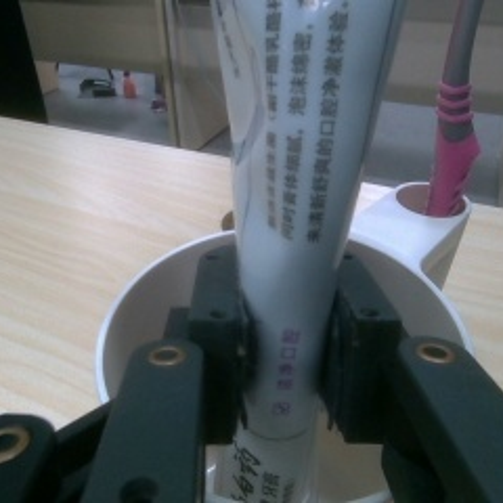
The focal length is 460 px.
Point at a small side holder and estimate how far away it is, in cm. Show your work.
Location: (418, 237)
Edge pixels: (364, 210), (457, 244)
Size in pixels = √((457 - 364)² + (244 - 210)²) = 99 px
Actual size ≈ 2.7 cm
Depth = focal length × actual size / size in pixels = 460 × 2.7 / 99 = 12.5 cm
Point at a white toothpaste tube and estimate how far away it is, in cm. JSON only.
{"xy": [307, 49], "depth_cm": 5.6}
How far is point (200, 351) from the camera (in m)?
0.070
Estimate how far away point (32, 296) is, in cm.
25.1
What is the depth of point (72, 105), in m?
2.488
